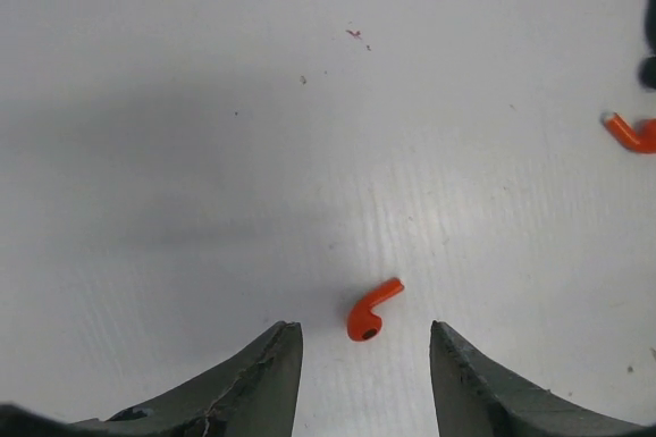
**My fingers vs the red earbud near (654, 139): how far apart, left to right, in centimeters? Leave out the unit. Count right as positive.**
+13.1

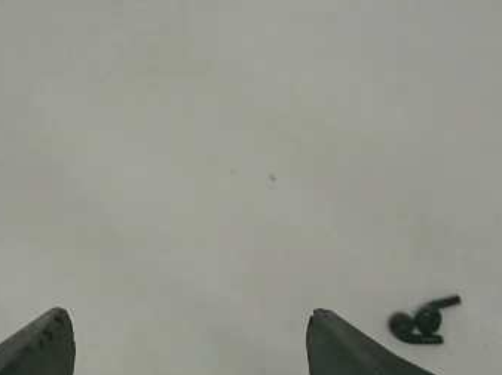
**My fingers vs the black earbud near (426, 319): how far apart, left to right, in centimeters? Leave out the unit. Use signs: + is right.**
+13.8

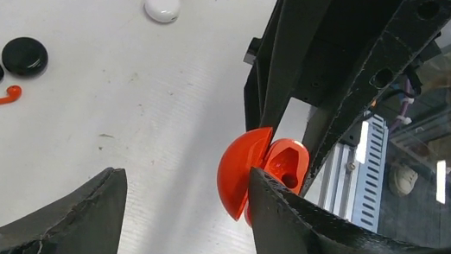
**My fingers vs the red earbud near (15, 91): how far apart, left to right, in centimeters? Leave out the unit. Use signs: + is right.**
-19.1

